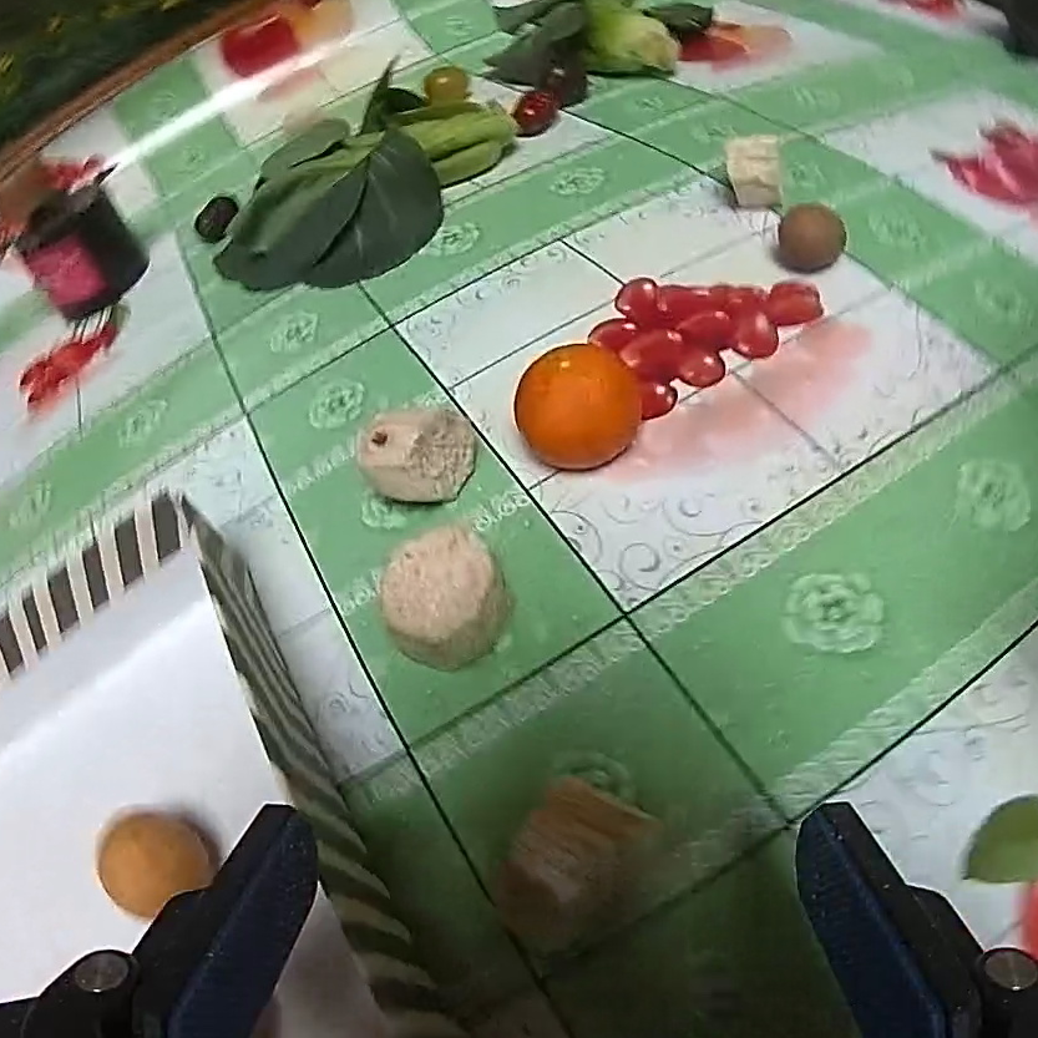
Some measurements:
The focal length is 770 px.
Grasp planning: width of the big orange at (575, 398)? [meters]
Approximately 0.031 m.
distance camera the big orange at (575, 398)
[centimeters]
The big orange at (575, 398) sits about 17.9 cm away.
